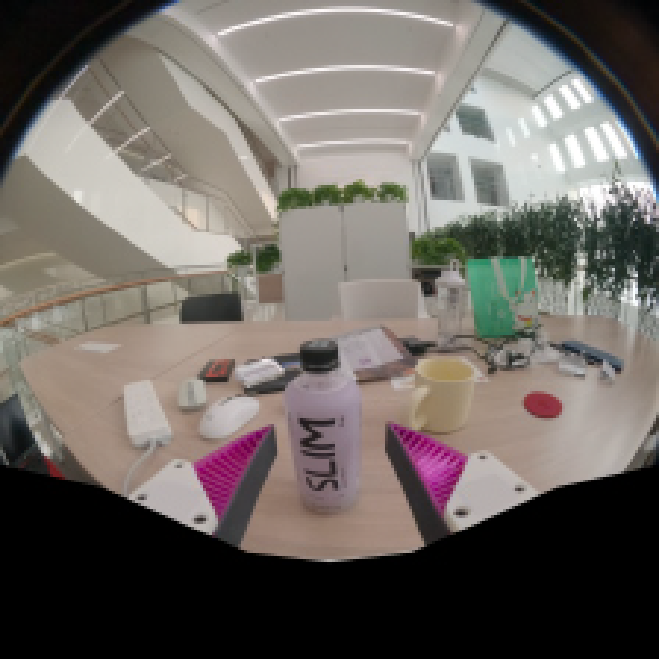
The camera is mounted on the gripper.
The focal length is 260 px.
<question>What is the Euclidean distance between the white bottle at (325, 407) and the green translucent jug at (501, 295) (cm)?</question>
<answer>Around 75.2 centimeters</answer>
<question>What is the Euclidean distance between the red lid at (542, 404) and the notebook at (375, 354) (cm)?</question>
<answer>Around 39.5 centimeters</answer>
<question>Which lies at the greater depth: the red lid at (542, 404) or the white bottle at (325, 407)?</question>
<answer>The red lid</answer>
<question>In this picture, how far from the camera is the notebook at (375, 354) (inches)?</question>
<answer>Around 23.4 inches</answer>
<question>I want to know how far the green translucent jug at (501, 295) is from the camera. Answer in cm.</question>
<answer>Around 66.9 centimeters</answer>
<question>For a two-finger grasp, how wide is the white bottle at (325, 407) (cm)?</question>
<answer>Around 5.1 centimeters</answer>
